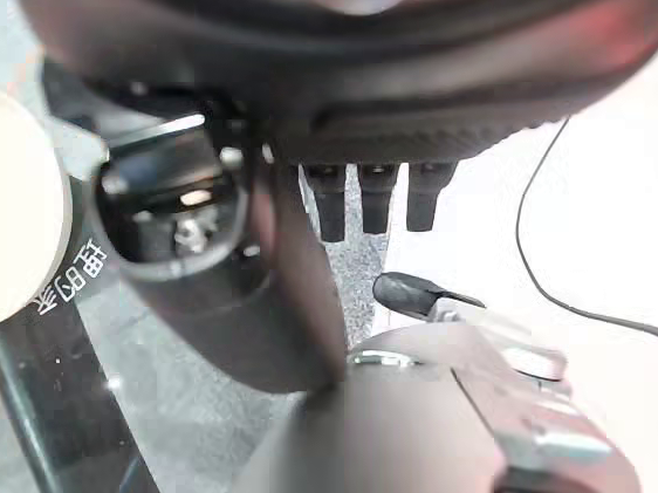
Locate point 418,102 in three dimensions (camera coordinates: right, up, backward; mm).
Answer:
(13, 22, -54)

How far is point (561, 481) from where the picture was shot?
0.082 metres

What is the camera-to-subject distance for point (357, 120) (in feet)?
0.185

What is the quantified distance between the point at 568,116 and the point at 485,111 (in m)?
0.014

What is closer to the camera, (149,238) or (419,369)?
(149,238)

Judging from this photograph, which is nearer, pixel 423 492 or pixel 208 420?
pixel 423 492

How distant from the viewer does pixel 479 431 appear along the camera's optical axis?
0.297 ft

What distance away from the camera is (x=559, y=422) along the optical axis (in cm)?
10.0

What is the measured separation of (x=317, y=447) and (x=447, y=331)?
59 millimetres

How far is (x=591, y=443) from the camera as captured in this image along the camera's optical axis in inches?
3.73

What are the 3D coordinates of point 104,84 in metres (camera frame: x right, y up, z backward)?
(-0.032, 0.023, -0.052)

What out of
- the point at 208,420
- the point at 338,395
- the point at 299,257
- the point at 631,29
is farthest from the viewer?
the point at 208,420

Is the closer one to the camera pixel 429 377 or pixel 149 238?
pixel 149 238

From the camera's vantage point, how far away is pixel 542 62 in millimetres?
47

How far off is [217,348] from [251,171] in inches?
1.48

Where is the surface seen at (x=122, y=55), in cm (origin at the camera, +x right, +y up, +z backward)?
(-2.7, 2.5, -4.9)

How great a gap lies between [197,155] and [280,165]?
0.049ft

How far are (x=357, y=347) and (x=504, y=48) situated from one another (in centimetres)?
9.4

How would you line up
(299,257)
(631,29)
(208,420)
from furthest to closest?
(208,420), (299,257), (631,29)

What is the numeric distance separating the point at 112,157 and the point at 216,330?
33mm

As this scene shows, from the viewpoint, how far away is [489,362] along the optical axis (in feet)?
0.380

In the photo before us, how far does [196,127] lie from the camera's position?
0.174 ft

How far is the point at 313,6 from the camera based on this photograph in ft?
0.144
